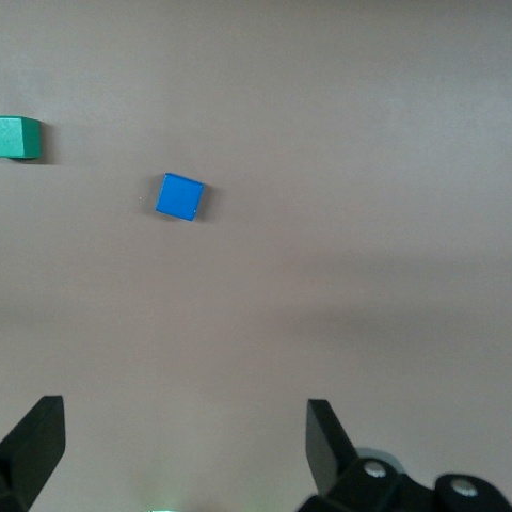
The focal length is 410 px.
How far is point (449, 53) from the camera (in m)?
0.530
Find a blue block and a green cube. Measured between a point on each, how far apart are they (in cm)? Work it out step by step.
Blue block: at (181, 197), depth ~ 52.6 cm
Green cube: at (11, 136), depth ~ 49.9 cm
Gap in the image plane ~ 21.8 cm
Depth gap = 52.6 - 49.9 = 2.7 cm
Distance = sqrt(gap in the image plane**2 + depth gap**2) = sqrt(21.8**2 + 2.7**2) = 22.0 cm
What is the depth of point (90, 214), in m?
0.573
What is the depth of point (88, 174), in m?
0.560
